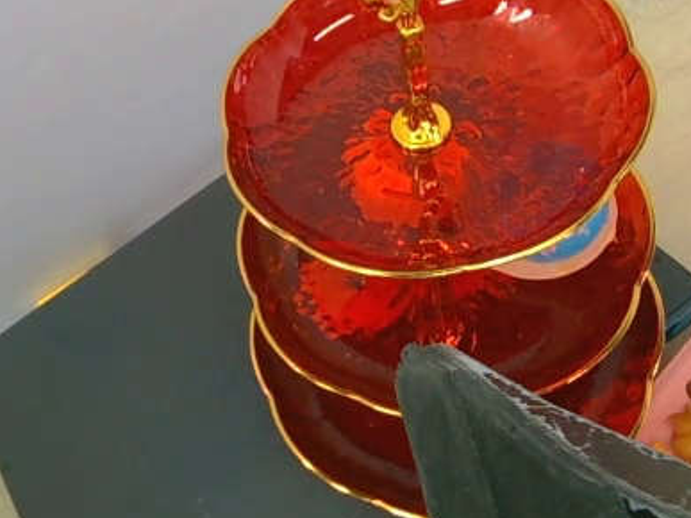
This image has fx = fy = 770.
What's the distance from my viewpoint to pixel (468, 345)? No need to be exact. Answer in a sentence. It's roughly 376 mm from the lens.
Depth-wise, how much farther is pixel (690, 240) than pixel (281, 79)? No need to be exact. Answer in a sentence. It's 252 mm farther away.
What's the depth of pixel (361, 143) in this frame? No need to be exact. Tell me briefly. 306 mm from the camera.
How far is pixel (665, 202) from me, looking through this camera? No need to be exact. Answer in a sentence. The depth is 581 mm.
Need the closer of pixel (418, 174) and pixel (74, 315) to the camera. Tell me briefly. Pixel (418, 174), by the look of it.
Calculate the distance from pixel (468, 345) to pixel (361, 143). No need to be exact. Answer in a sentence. It's about 122 mm.
